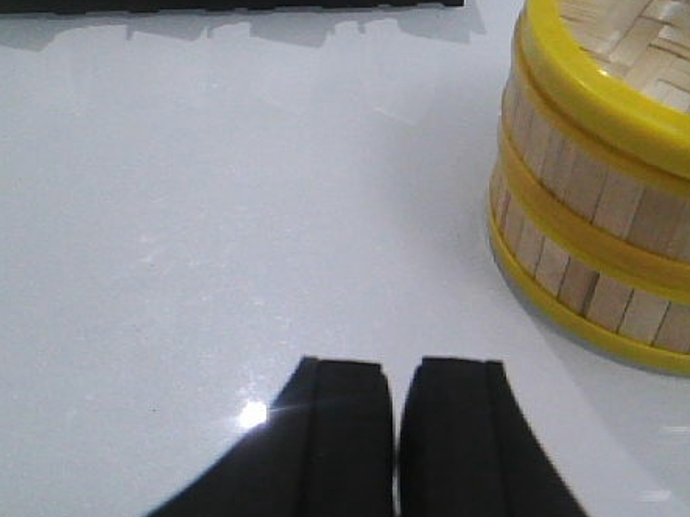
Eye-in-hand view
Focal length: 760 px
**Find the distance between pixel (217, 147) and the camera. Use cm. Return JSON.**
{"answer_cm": 51.8}

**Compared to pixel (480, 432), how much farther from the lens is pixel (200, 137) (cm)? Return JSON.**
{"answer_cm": 43.1}

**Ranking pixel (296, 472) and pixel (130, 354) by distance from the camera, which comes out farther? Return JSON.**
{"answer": "pixel (130, 354)"}

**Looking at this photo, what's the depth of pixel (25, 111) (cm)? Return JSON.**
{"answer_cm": 54.3}

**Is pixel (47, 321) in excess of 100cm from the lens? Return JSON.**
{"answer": false}

